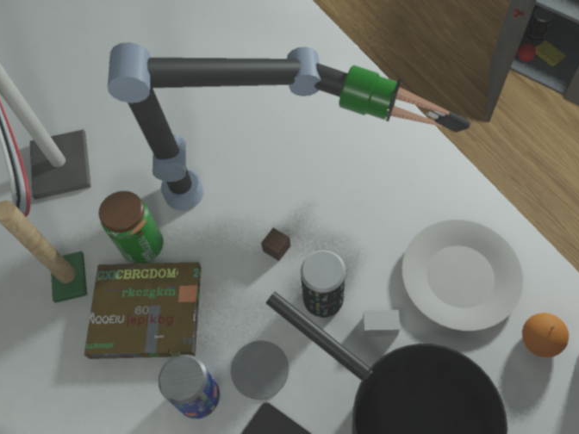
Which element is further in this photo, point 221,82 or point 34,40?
point 34,40

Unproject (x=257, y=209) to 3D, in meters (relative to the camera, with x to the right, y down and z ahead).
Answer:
(-0.056, -0.013, 1.089)

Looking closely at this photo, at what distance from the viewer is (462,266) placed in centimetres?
101.4

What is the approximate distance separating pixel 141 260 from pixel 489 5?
1.983m

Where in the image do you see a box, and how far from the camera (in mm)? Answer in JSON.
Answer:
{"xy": [144, 311], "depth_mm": 986}

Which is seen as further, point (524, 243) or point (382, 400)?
point (524, 243)

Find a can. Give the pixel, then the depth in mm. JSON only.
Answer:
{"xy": [189, 387], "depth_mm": 831}

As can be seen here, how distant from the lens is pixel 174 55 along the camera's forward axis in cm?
126.4

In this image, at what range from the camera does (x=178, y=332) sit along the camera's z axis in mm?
967

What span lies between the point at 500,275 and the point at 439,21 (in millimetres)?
1688

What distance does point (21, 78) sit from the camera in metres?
1.256

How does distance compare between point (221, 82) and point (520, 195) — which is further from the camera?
point (520, 195)

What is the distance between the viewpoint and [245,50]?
49.65 inches

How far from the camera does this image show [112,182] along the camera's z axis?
1132 mm

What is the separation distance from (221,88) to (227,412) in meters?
0.616

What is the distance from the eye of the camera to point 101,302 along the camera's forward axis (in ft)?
3.272

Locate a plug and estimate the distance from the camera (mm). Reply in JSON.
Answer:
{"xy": [451, 120], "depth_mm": 947}

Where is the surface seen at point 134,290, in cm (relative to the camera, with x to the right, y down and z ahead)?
(-24.7, 11.8, 100.4)

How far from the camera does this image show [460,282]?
1.002 metres

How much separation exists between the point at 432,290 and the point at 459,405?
0.598ft
